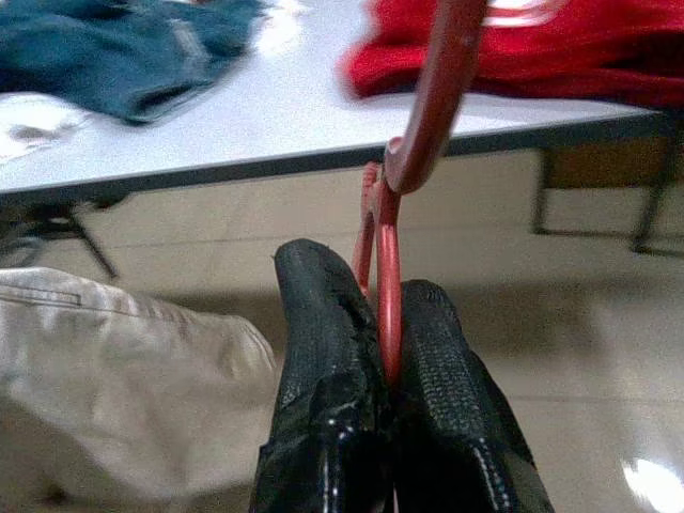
**What is the depth value of the spot at (118, 151) (m)? Answer in JSON.**
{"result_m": 0.355}

**Range to the spot at (151, 159) (m)? Answer in JSON.**
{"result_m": 0.336}

**is the spot at (638, 120) closer than 0.2 m to the camera
Answer in JSON.**
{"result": false}

**Is it the case that the spot at (117, 146) is closer to the camera than the spot at (115, 53)? Answer in JSON.**
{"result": true}

**Quick one: depth of the spot at (25, 128) (m)? Answer in JSON.**
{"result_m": 0.397}

**Estimate the true distance between the spot at (638, 120) and the spot at (25, 128). Use m. Answer in JSON.**
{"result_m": 0.488}

**If I'm looking through this camera, how far away is the spot at (81, 37) (m)? Answer in JSON.**
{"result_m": 0.426}

